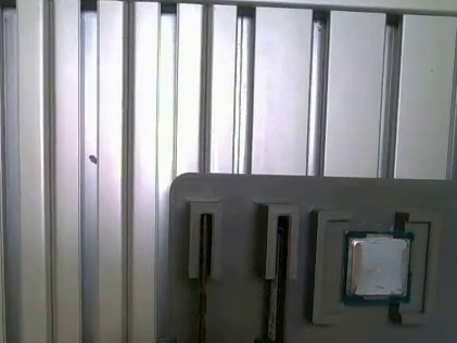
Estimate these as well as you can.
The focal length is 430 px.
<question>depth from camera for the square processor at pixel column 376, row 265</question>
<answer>Around 21.5cm</answer>
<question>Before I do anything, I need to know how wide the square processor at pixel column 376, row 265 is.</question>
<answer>Around 3.4cm</answer>
